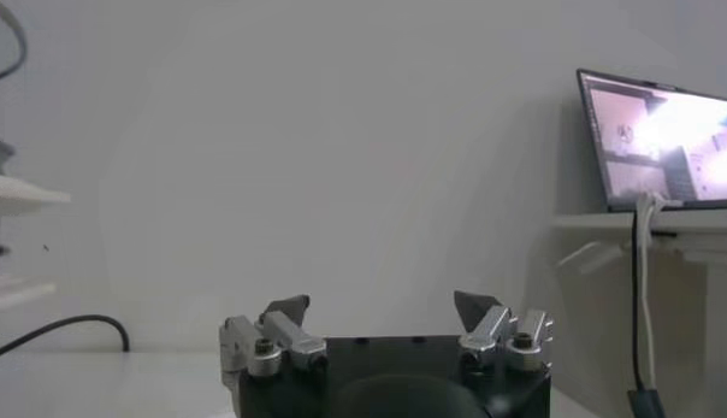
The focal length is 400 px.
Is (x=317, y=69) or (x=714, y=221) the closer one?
(x=714, y=221)

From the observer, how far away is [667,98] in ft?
2.355

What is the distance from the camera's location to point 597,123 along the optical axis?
0.652 meters

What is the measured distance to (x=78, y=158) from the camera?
0.532m

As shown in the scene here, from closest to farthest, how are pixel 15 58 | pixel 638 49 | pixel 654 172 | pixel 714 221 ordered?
1. pixel 714 221
2. pixel 15 58
3. pixel 654 172
4. pixel 638 49

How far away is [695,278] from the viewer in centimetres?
63.5

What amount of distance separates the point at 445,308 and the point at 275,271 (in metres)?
0.275

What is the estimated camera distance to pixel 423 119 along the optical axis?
2.103 feet

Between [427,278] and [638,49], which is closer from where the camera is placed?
[427,278]

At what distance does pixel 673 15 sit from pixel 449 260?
2.234ft

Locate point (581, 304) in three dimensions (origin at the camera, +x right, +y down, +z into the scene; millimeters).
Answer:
(386, 168, 689)

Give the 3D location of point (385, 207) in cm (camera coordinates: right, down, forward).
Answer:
(3.5, -0.2, 62.1)

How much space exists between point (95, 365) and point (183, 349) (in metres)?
0.102

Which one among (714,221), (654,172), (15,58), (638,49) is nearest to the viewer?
(714,221)

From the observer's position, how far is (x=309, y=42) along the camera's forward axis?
1.975 ft

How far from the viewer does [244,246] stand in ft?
1.879

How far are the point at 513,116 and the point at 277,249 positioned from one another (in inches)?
17.74

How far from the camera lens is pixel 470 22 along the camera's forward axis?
667mm

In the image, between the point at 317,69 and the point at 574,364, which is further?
the point at 574,364

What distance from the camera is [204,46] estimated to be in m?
0.568

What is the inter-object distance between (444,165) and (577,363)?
417mm

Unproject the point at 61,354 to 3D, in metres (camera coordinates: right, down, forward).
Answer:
(-0.384, 0.185, 0.511)

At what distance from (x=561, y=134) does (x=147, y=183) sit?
671 millimetres
